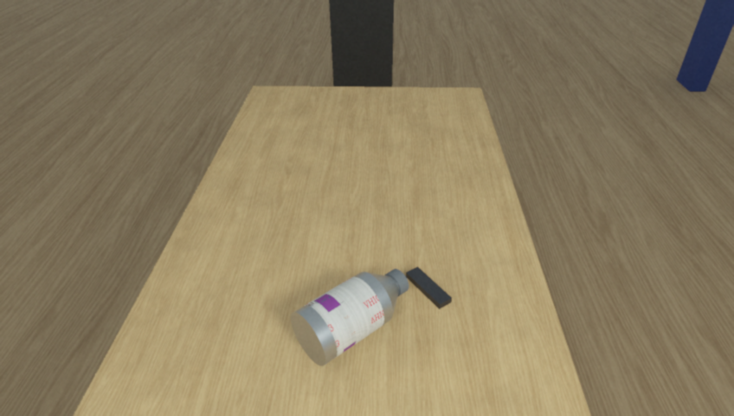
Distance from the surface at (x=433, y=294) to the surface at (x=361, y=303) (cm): 12
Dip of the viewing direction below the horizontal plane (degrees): 37
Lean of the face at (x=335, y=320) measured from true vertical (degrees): 56
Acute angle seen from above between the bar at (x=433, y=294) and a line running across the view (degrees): 56
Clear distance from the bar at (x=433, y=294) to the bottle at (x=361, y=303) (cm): 3
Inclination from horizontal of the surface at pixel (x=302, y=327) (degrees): 90
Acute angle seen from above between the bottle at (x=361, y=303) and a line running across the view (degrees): 40
